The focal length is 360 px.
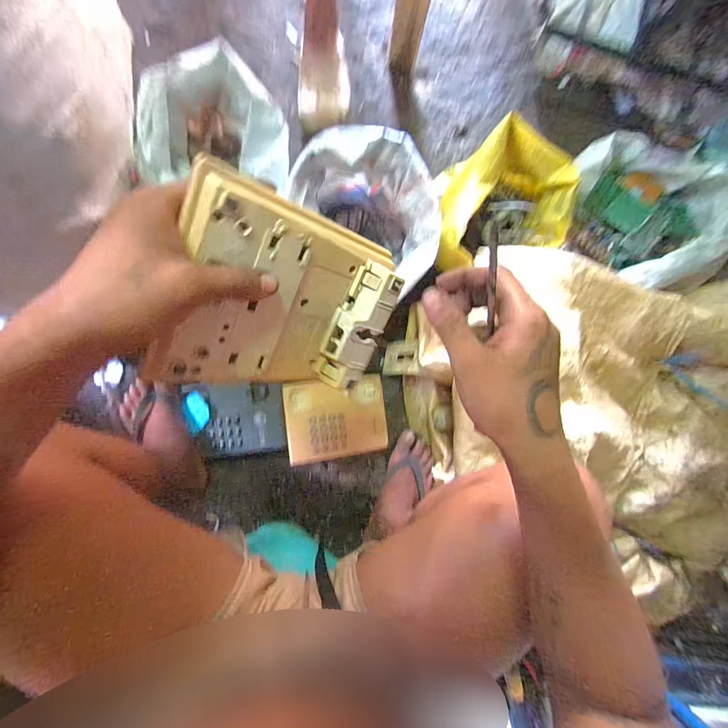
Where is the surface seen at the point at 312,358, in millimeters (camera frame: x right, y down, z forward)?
(-47, -5, 325)

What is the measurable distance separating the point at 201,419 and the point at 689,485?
3.079 ft

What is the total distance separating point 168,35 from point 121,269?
0.933 metres

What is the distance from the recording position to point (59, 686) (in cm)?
30.2

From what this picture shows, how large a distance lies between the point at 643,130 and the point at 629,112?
2.28 inches

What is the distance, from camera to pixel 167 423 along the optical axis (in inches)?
26.13

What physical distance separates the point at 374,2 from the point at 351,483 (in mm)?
1107

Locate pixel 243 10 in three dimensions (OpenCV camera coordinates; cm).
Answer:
(-27.0, -79.3, 80.7)

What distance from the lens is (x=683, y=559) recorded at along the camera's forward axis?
2.357 ft

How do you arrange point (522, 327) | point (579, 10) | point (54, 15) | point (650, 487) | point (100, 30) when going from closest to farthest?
point (522, 327), point (54, 15), point (100, 30), point (650, 487), point (579, 10)

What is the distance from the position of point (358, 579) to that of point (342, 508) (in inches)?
11.17

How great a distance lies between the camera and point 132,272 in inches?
7.66

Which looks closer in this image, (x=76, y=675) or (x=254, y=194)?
(x=254, y=194)

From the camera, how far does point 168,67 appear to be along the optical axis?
50.9cm

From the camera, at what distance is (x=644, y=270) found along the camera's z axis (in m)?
0.756

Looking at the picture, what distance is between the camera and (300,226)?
24.7 centimetres

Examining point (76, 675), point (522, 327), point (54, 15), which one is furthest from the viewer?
point (54, 15)

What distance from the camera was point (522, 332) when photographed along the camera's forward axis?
0.738 feet

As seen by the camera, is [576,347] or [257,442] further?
[257,442]

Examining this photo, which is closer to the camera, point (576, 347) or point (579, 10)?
point (576, 347)

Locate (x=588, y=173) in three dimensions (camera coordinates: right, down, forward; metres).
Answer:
(0.493, -0.418, 0.791)

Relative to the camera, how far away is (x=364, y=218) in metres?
0.780

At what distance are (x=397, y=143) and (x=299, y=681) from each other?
0.754 metres
